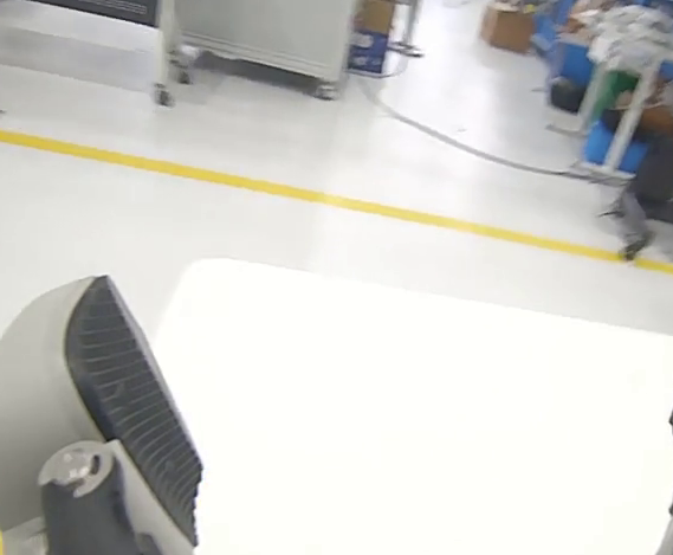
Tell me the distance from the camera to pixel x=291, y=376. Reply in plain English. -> About 0.45m.
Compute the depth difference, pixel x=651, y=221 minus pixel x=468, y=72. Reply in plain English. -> -1.99m, approximately.
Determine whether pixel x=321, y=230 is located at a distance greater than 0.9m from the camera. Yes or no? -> Yes.
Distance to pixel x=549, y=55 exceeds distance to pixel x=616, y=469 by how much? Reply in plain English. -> 5.38m behind.
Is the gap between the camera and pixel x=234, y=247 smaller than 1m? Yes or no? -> No.
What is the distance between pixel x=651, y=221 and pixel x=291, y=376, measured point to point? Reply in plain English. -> Close to 2.89m.
